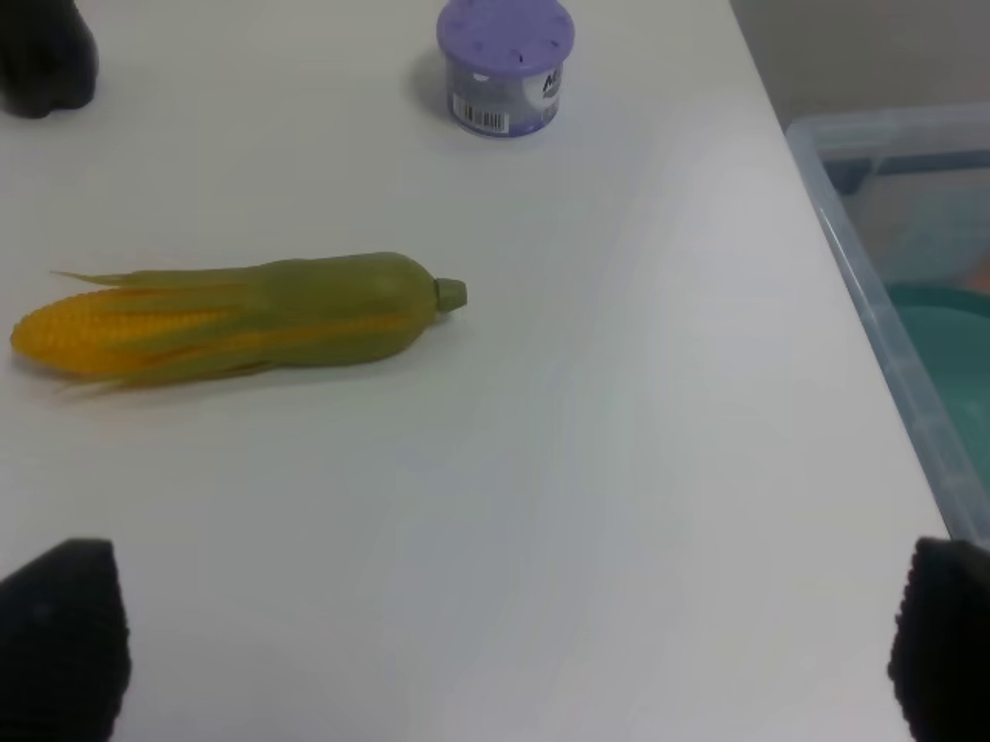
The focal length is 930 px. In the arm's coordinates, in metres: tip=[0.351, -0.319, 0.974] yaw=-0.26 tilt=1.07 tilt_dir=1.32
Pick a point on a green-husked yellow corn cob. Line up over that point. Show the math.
Green-husked yellow corn cob: pixel (232, 316)
Spot straight below the gripper: below the image
Offset right in the image ≈ -0.122 m
Offset up in the image ≈ 0.230 m
Image right, in the arm's axes = (cos(yaw), sin(yaw)) = (cos(-0.26), sin(-0.26)) = (0.966, -0.257)
Image up, in the arm's axes = (-sin(yaw), cos(yaw)) = (0.257, 0.966)
Move = offset right × image right + offset up × image up = -0.122 × (0.966, -0.257) + 0.230 × (0.257, 0.966) = (-0.059, 0.254) m
New position = tip + move = (0.351, -0.319) + (-0.059, 0.254) = (0.292, -0.065) m
Distance to move = √((-0.059)² + 0.254²) = 0.261 m
Lined up already (within 0.02 m)? 0.261 ≥ 0.02, so no
